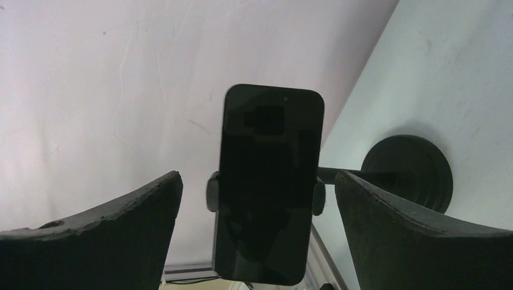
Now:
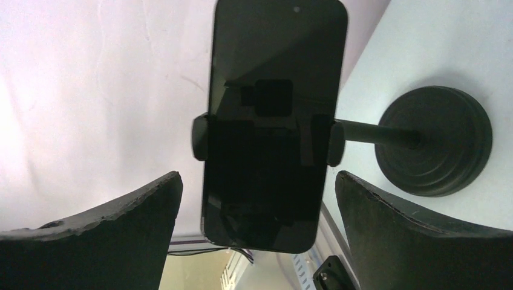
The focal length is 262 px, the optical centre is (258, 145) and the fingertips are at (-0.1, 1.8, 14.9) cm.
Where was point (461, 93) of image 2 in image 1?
[427, 143]
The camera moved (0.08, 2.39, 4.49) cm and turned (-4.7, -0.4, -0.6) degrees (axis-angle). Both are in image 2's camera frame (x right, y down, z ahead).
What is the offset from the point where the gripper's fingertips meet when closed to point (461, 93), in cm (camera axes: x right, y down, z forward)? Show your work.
In image 1: (427, 143)
Lens distortion: small
With the camera's turn undone = (427, 143) rotated by (4.7, 0.4, 0.6) degrees = (430, 123)
Parallax in x = 430 - 461 = -31 px
Pixels from centre = 430 - 258 = 172 px
Depth = (focal length * move right - pixels from centre * move ahead) / parallax = (262 * 0.08 - 172 * 4.49) / (-31) = (20.96 - 772.28) / (-31) = -751.32 / (-31) = 24.2 cm
Right of the camera ~ 19.0 cm
Down from the camera ~ -4.8 cm
Offset = (right, down, depth) - fingertips = (19.0, -4.8, 24.2) - (-0.1, 1.8, 14.9) = (19.1, -6.6, 9.3) cm
Is that point where the fingertips would close? no
